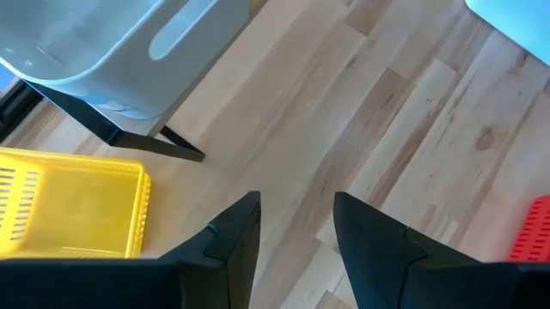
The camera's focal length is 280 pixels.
Operator: Is the gripper going to be short of the yellow basket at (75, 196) even after moving 40 cm in the direction it points? Answer yes or no.
Robot: No.
Operator: Which way should the end effector shift to line up with the yellow basket, left or right?
Robot: left
